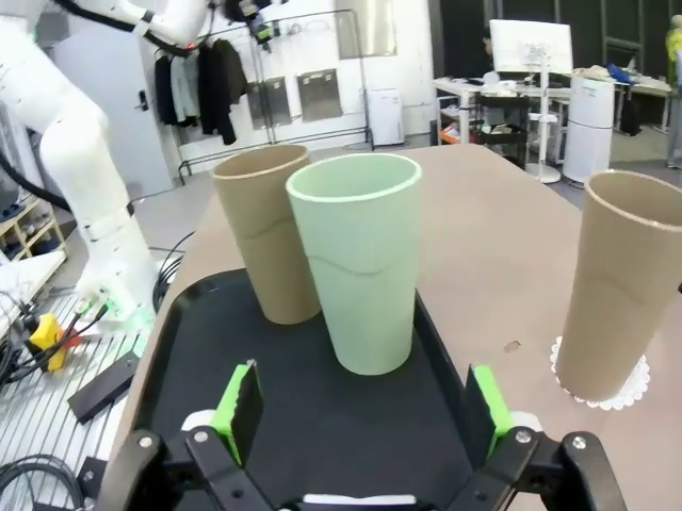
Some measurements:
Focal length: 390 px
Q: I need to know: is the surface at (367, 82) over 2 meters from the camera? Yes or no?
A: Yes
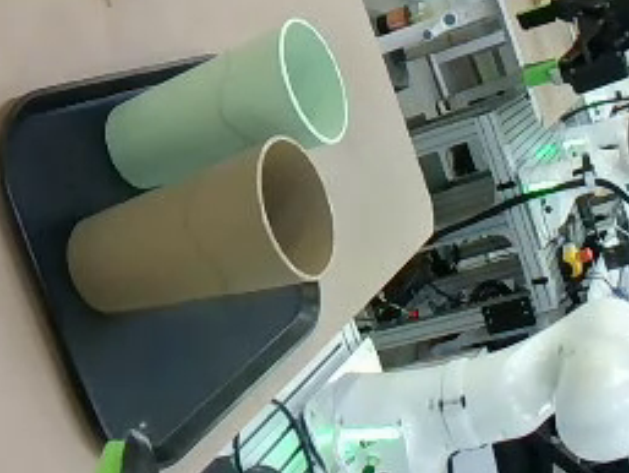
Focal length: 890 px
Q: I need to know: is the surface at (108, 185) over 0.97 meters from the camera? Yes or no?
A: No
